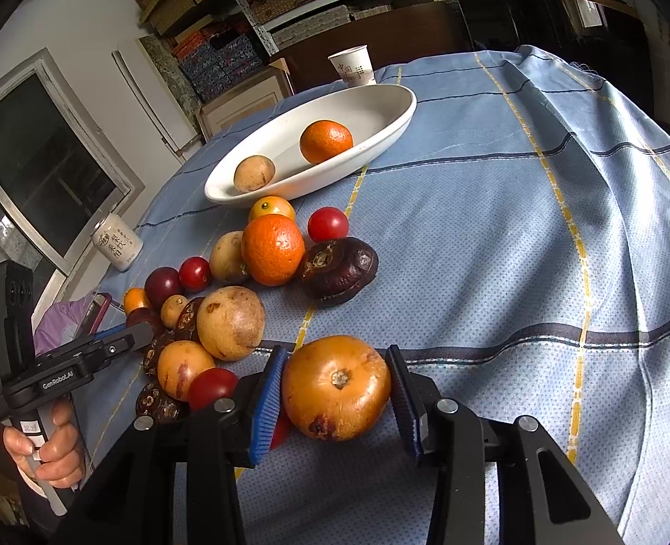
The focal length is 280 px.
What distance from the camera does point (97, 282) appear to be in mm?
935

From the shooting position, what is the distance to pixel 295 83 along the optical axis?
3.819 ft

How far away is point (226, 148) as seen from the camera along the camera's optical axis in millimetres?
532

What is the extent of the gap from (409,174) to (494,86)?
0.25 metres

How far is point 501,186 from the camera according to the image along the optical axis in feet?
0.55

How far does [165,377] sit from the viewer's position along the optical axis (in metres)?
0.14

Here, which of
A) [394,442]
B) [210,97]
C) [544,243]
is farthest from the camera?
[210,97]

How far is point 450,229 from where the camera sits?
163mm

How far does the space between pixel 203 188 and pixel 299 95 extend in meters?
0.35

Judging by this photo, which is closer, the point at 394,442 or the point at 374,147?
the point at 394,442

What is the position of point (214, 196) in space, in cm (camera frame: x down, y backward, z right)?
(-7.6, -25.6, -12.0)

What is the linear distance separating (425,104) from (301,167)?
18.1 centimetres

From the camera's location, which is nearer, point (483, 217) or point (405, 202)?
point (483, 217)

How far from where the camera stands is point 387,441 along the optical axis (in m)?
0.10

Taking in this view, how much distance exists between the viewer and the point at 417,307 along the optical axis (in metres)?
0.14

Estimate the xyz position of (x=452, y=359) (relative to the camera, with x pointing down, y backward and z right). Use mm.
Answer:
(38, -113, 52)

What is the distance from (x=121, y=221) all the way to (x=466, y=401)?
49.1cm

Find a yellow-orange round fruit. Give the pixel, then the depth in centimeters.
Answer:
[335,388], 9.5 centimeters
